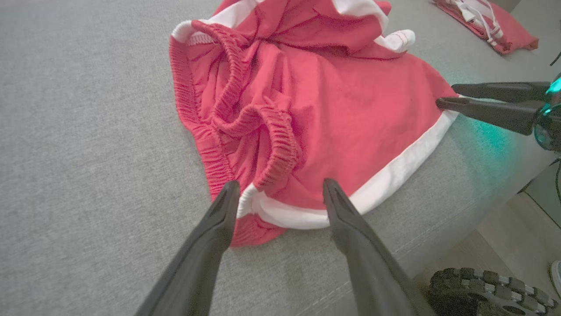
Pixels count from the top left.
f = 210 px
Kindly provide the distance between the garment at (341, 109) and pixel (174, 163). Measure in inches. Round it. -> It's about 5 inches.
Kindly provide the distance between pixel (349, 170) and pixel (352, 40). Measure in inches. Round it. -> It's about 5 inches.
Kindly provide the distance between pixel (137, 50) and pixel (467, 217). Measure in inches. Round it. -> It's about 14 inches.
Kindly provide the distance between pixel (280, 156) and pixel (140, 202). Measure in inches. Round it. -> It's about 4 inches.
